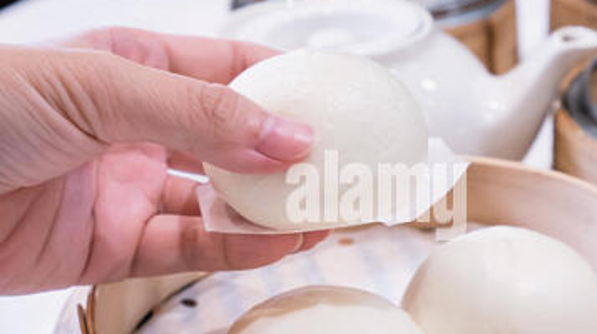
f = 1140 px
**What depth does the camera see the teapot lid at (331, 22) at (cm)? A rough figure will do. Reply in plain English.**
Seen from the camera, the teapot lid at (331, 22) lies at a depth of 41 centimeters.

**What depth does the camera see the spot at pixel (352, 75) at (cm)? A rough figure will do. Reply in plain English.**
Seen from the camera, the spot at pixel (352, 75) lies at a depth of 28 centimeters.

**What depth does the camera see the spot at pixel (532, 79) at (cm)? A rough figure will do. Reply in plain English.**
Seen from the camera, the spot at pixel (532, 79) lies at a depth of 42 centimeters.

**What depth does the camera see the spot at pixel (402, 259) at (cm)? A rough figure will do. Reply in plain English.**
Seen from the camera, the spot at pixel (402, 259) lies at a depth of 37 centimeters.

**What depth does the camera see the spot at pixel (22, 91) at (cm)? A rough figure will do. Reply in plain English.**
Seen from the camera, the spot at pixel (22, 91) lies at a depth of 27 centimeters.

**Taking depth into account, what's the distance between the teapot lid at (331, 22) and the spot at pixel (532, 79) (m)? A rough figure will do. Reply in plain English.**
Straight-line distance, the teapot lid at (331, 22) to the spot at pixel (532, 79): 0.08 meters.

